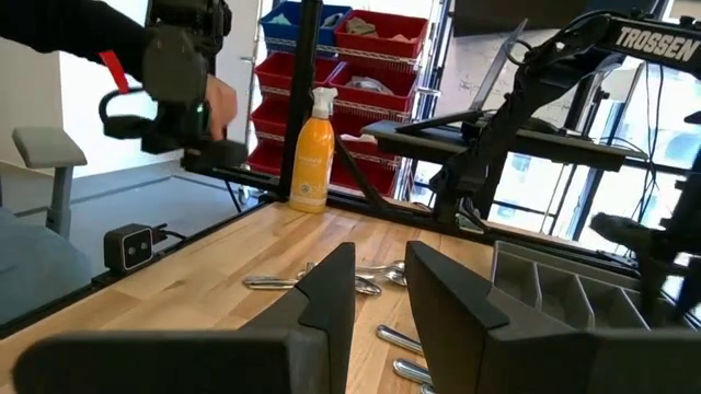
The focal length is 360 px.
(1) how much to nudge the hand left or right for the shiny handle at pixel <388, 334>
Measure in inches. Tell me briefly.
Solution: Maybe 1.2 inches to the right.
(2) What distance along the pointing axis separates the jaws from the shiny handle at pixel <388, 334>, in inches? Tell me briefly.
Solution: The shiny handle at pixel <388, 334> is 8.6 inches ahead.
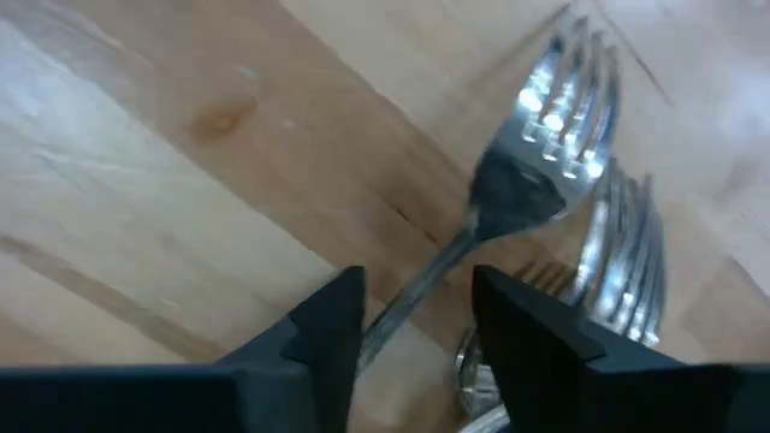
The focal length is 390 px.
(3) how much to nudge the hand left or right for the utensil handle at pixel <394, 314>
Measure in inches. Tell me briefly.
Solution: Maybe 0.3 inches to the left.
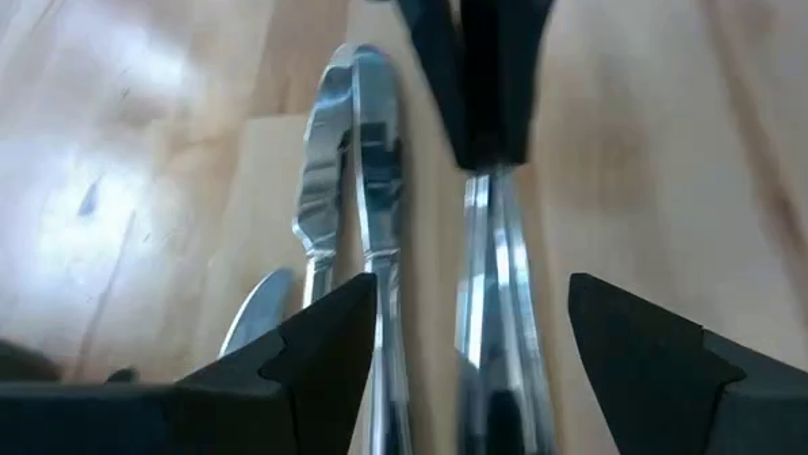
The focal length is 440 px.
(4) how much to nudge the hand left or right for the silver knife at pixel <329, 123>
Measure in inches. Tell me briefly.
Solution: Maybe 2.3 inches to the left.
